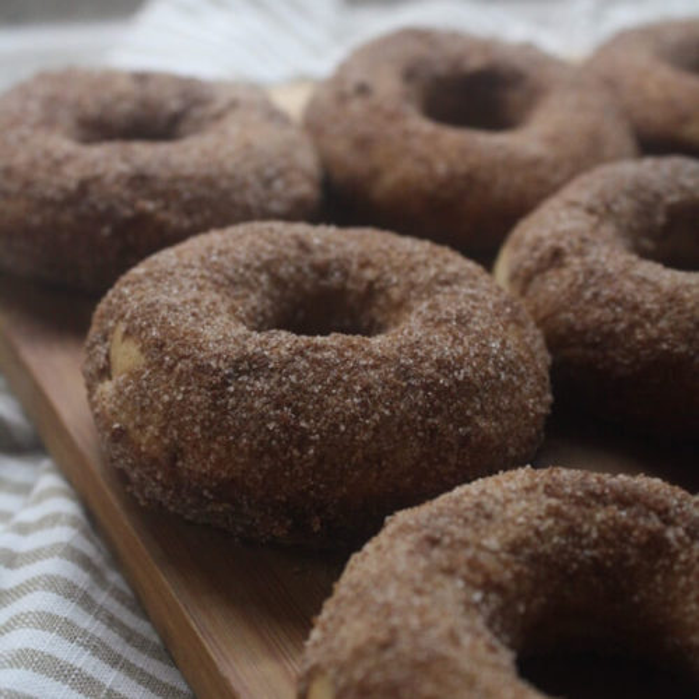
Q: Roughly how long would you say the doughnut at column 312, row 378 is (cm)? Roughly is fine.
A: around 8cm
